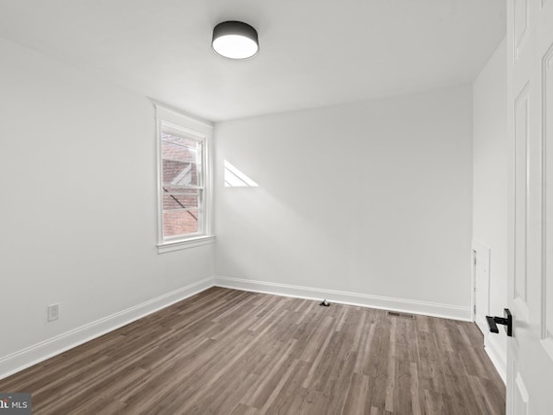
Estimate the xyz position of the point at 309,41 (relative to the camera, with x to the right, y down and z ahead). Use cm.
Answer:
(26, -130, 227)

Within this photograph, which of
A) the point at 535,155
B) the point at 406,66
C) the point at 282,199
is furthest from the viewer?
the point at 282,199

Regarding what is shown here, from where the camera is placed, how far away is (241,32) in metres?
2.01

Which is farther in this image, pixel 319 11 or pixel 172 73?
pixel 172 73

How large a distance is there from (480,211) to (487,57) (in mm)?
1400

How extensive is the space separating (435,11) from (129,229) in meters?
3.37

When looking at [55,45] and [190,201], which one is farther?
[190,201]

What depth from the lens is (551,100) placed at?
0.62 metres

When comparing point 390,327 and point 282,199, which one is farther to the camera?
point 282,199

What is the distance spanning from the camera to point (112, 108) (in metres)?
3.02

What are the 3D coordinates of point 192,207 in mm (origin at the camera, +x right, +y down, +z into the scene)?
(-1258, 0, 4357)

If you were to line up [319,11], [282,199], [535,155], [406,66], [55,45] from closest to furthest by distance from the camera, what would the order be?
[535,155] < [319,11] < [55,45] < [406,66] < [282,199]

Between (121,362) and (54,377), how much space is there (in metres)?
0.45

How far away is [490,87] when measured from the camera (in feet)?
8.44

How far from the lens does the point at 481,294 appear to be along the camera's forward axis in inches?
112

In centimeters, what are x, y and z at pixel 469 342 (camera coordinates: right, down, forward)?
(180, 126, 271)

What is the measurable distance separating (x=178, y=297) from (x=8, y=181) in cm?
229

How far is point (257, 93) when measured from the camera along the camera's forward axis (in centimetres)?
336

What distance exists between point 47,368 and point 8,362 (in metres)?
0.27

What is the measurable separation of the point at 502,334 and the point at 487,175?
1.35 meters

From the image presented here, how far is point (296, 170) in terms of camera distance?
401 cm

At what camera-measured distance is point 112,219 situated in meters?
3.04

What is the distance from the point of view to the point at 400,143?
347 cm
